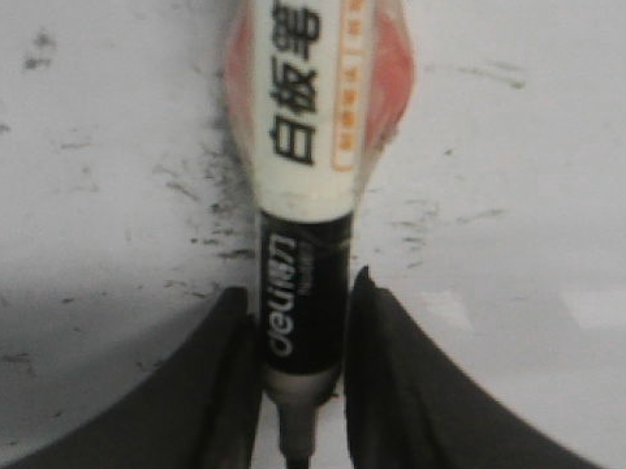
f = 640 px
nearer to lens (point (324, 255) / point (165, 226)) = point (324, 255)
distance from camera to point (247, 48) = 87 mm
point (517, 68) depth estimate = 106 mm
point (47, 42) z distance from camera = 103 mm
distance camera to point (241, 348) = 101 mm
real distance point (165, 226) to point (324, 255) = 37 mm
